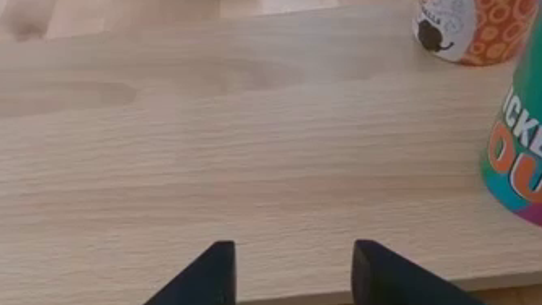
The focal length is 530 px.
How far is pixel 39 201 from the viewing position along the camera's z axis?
0.823 feet

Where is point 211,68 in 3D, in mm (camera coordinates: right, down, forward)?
(-35, -49, 313)

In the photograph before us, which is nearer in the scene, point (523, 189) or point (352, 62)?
point (523, 189)

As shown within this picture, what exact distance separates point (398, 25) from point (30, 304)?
0.848ft

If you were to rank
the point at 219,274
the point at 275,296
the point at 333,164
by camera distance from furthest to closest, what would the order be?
the point at 333,164 > the point at 275,296 > the point at 219,274

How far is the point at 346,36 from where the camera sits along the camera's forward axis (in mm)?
328

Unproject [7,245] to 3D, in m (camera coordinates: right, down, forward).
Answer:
(-0.121, 0.043, 0.234)

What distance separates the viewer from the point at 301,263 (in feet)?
0.732

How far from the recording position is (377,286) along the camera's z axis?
0.090m

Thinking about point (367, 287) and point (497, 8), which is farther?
point (497, 8)

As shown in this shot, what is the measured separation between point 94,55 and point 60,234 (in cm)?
13.4

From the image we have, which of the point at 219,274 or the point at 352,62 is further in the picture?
the point at 352,62

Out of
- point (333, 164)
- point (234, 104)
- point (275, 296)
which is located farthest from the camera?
point (234, 104)

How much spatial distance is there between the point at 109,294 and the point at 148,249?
2.6cm

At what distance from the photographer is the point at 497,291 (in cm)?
25.6

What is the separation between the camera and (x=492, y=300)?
253 mm

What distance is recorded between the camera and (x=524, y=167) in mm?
219

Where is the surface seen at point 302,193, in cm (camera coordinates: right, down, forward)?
(1.5, 2.0, 24.9)

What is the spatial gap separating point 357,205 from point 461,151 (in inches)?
2.44

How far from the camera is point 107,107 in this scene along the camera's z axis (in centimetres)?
29.4

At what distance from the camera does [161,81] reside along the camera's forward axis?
30.8cm

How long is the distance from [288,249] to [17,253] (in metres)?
0.122

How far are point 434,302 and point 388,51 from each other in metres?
0.258
